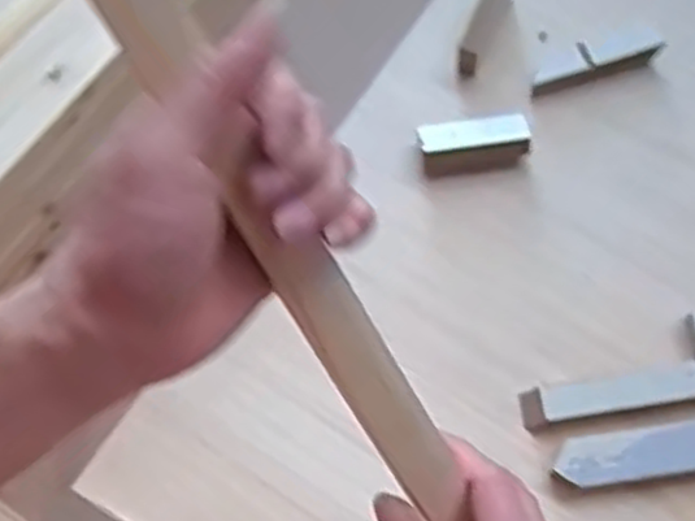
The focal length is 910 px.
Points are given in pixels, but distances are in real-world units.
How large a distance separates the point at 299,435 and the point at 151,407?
96 mm

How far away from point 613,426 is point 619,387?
24 millimetres

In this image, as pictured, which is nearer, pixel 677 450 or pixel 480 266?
pixel 677 450

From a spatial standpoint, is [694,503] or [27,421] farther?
[694,503]

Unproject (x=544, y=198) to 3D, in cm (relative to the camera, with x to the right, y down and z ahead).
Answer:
(14.1, -4.5, 64.3)

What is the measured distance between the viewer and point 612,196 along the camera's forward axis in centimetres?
63.6

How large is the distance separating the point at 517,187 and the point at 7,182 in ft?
1.095

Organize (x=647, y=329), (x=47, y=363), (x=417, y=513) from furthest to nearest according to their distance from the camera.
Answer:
(x=647, y=329), (x=417, y=513), (x=47, y=363)

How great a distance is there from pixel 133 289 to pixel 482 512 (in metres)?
0.206

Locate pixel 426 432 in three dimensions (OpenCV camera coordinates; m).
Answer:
(0.038, 0.083, 0.438)

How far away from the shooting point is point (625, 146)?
643 millimetres

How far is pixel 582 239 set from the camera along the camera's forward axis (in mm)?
632

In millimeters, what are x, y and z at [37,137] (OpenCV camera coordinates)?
(-183, -73, 557)

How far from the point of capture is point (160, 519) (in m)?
0.579

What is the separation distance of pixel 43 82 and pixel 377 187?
22.1 cm

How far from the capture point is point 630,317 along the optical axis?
60.4 centimetres

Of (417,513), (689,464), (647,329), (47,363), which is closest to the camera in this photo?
(47,363)

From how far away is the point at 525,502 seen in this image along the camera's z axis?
16.92 inches

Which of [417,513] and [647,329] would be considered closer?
[417,513]

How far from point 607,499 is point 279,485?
20.7 centimetres

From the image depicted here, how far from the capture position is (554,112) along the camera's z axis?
25.90 inches

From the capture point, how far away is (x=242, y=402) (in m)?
0.592

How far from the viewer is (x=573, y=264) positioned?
2.056 ft
